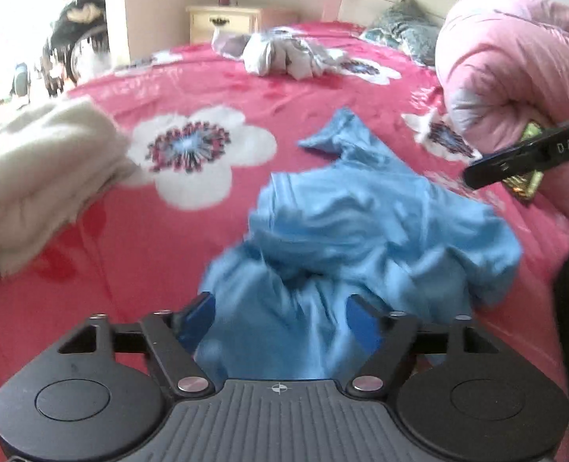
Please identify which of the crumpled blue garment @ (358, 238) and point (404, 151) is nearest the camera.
The crumpled blue garment @ (358, 238) is in front.
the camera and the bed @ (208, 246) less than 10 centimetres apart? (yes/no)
No.
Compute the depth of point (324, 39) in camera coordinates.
Roughly 92.1 centimetres.
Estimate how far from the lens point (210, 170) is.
Its depth is about 34.6 centimetres.
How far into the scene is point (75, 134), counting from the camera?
Close to 24.4 centimetres.
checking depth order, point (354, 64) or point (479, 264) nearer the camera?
Closer: point (479, 264)
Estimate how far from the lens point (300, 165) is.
36.4 centimetres or so.
